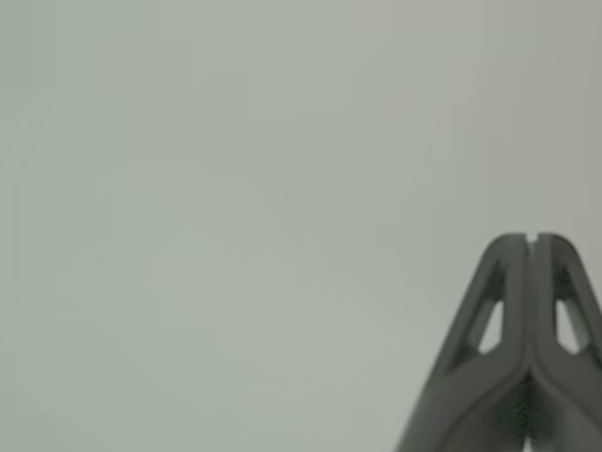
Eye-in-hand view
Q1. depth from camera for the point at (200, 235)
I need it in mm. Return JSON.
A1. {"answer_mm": 774}

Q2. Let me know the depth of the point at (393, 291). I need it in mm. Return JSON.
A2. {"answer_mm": 768}

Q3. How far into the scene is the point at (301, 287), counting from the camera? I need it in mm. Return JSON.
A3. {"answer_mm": 784}

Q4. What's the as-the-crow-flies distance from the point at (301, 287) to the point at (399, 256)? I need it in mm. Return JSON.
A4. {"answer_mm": 106}

